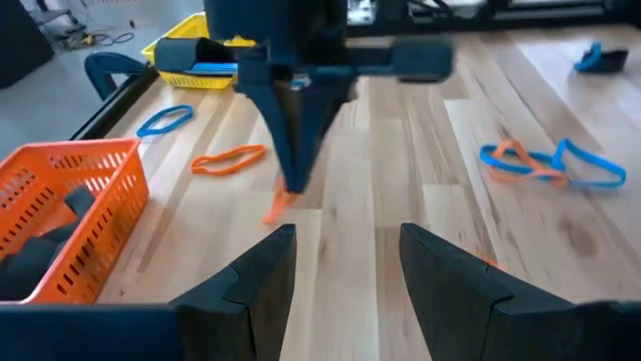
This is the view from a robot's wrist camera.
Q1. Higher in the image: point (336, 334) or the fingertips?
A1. the fingertips

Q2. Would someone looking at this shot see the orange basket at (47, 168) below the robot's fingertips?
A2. no

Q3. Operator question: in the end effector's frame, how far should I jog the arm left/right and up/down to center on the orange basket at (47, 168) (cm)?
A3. left by 26.4 / down by 3.3

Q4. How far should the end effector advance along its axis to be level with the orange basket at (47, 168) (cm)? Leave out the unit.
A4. 18.5

